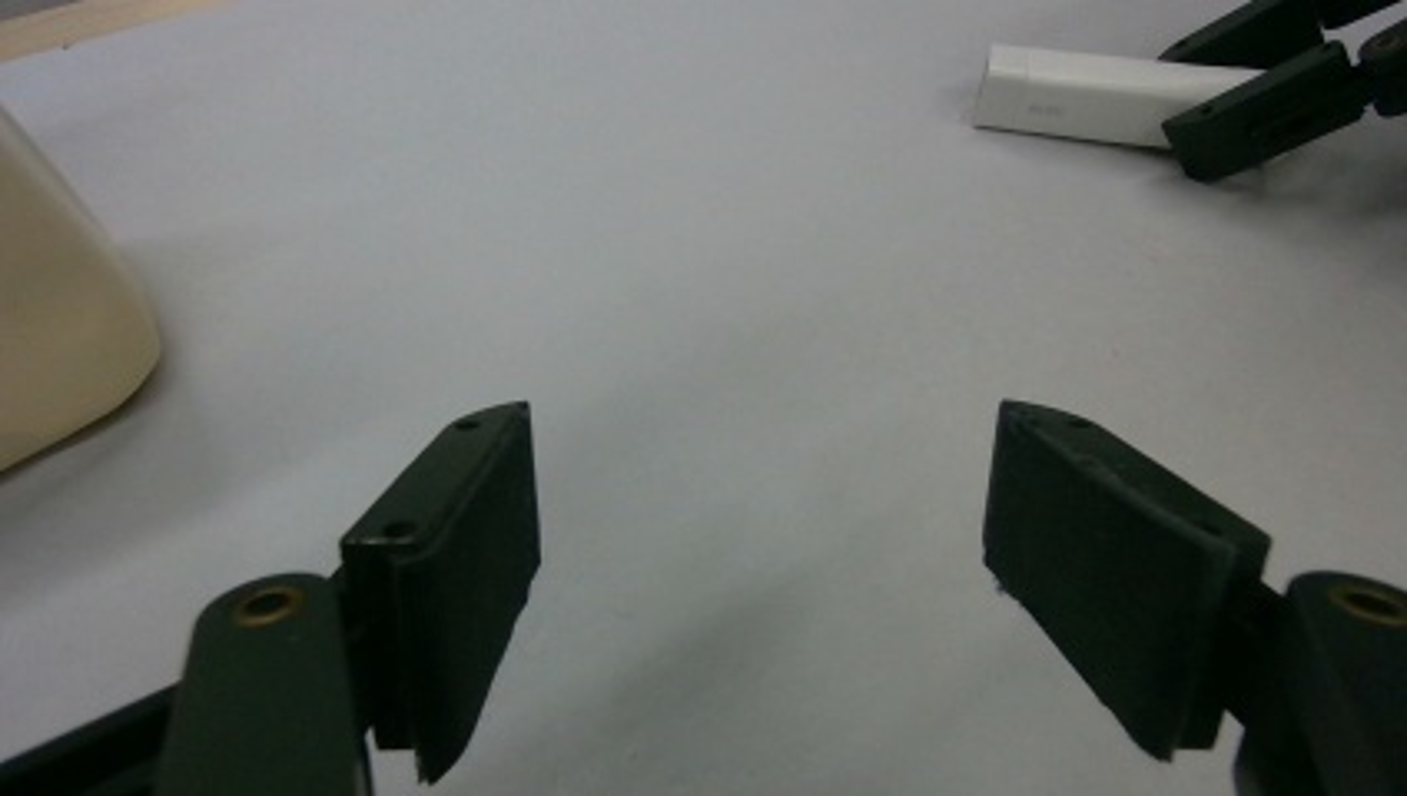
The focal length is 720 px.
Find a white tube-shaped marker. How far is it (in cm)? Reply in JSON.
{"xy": [1073, 94], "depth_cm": 22.3}
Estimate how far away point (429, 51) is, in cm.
27.3
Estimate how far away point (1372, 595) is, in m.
0.063
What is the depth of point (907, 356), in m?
0.183
